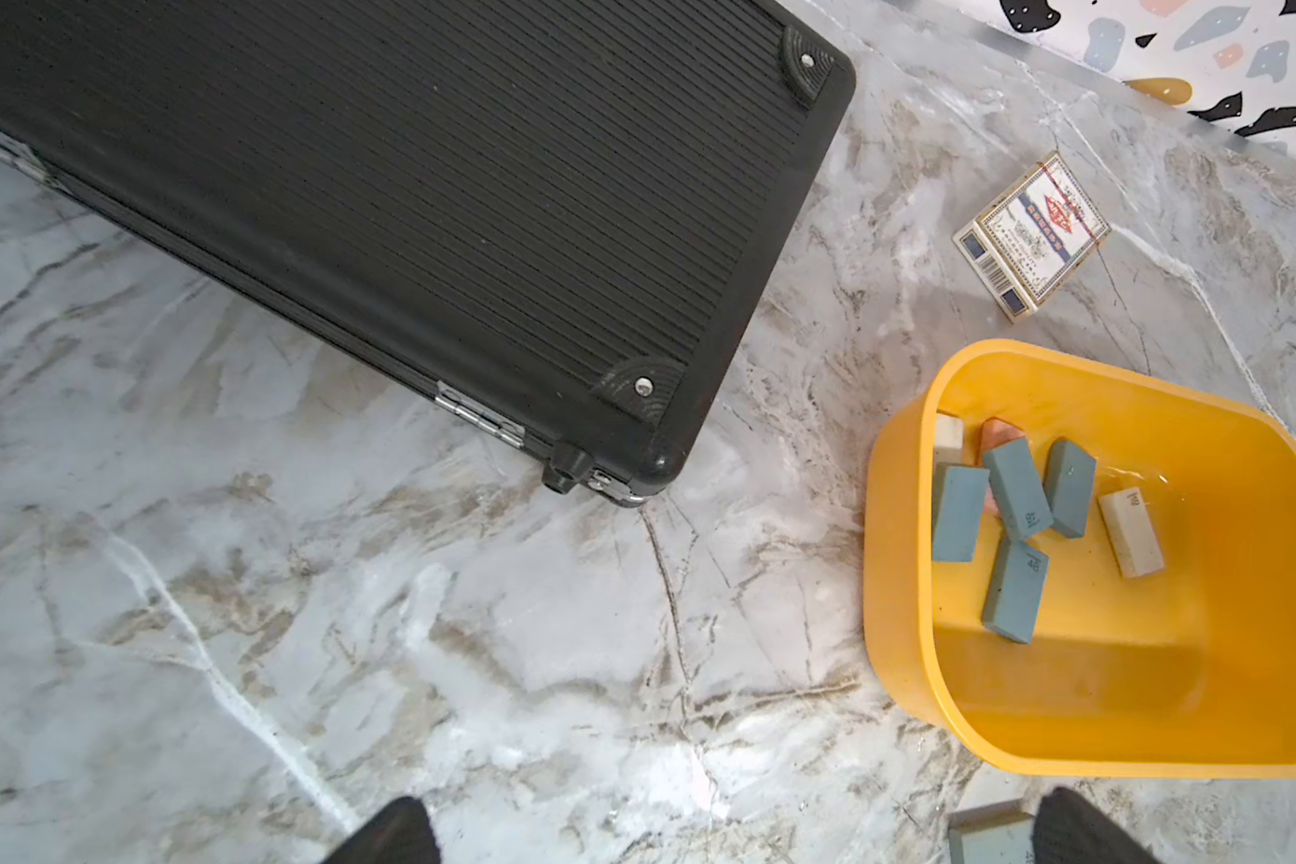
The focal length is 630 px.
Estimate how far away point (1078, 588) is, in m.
0.335
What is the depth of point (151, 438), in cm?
21.9
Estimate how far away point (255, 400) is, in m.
0.231
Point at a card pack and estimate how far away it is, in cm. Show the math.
Pixel: (1032, 230)
Edges: (999, 197), (1068, 274)
Span in the image = √((1068 - 999)² + (274 - 197)²) = 103 px
True span ≈ 5.6 cm
Distance from the camera = focal length × true span / span in the image = 630 × 5.6 / 103 = 34.3 cm
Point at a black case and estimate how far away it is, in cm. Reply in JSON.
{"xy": [336, 130], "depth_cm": 20.1}
